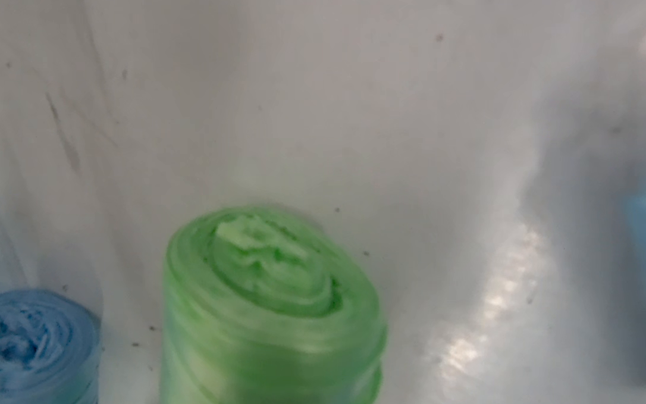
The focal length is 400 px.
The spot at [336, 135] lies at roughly 7.1cm from the camera.
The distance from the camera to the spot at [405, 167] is 7.2cm.
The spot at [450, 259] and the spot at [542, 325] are 2.0cm apart.
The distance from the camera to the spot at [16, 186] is 8.6cm.
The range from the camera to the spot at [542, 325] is 8.0cm.
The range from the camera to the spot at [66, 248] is 9.2cm.
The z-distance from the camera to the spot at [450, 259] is 7.8cm.
